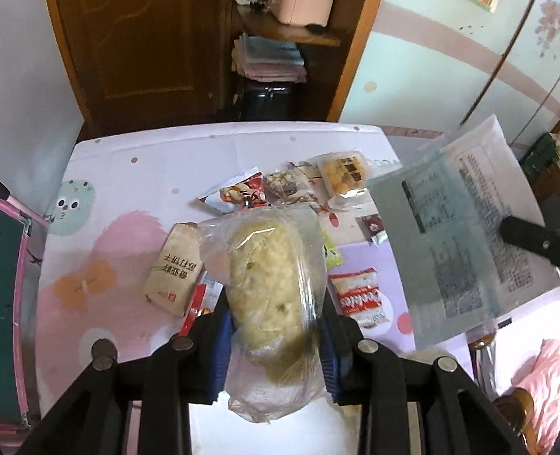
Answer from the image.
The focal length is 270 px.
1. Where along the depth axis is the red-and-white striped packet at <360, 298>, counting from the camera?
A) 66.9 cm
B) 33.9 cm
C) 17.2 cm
B) 33.9 cm
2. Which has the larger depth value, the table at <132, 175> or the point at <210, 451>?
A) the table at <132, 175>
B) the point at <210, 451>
A) the table at <132, 175>
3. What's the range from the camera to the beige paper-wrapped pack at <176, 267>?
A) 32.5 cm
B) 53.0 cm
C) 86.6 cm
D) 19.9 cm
A) 32.5 cm
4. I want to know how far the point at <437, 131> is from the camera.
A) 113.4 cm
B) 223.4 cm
A) 113.4 cm
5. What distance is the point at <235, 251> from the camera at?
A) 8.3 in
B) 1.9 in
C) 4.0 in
C) 4.0 in
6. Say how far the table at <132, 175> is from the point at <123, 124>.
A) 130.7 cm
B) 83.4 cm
A) 130.7 cm
